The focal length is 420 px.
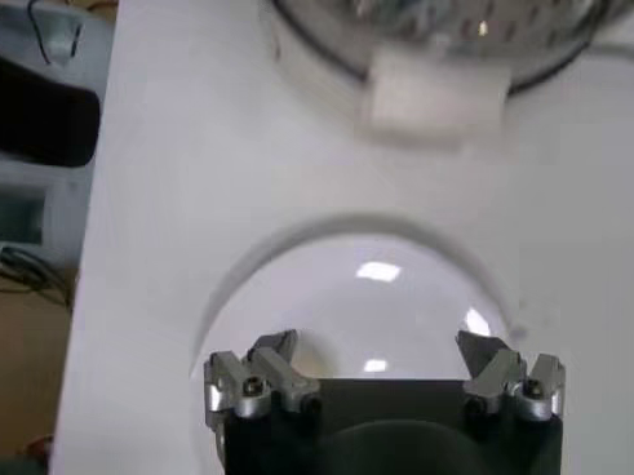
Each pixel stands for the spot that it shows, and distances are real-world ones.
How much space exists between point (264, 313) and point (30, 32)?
38.75 inches

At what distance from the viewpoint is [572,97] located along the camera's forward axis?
44.2cm

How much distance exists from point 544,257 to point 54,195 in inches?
36.68

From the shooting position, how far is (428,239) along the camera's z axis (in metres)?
0.426

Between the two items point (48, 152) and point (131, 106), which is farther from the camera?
point (48, 152)

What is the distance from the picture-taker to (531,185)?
1.422 feet

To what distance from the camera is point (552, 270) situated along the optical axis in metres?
0.427

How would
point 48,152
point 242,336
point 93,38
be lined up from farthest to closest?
1. point 93,38
2. point 48,152
3. point 242,336

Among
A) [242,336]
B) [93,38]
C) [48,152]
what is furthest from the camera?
[93,38]

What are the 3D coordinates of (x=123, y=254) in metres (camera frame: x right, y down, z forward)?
(-0.184, 0.017, 0.423)

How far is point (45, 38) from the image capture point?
1002mm

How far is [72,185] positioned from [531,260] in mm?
896

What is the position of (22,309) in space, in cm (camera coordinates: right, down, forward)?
(-65.8, 16.1, 101.3)

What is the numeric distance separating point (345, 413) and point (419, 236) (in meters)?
0.303

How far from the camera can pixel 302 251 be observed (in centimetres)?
41.1

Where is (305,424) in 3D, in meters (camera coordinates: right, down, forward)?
(-0.004, 0.062, 0.141)

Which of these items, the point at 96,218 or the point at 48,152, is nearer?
the point at 96,218

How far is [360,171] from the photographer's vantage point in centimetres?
43.0

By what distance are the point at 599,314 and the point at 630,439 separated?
136mm

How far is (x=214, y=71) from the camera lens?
43.7cm

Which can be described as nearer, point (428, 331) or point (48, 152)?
point (428, 331)

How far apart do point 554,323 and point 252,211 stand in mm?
335

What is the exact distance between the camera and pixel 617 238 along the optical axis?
0.431m
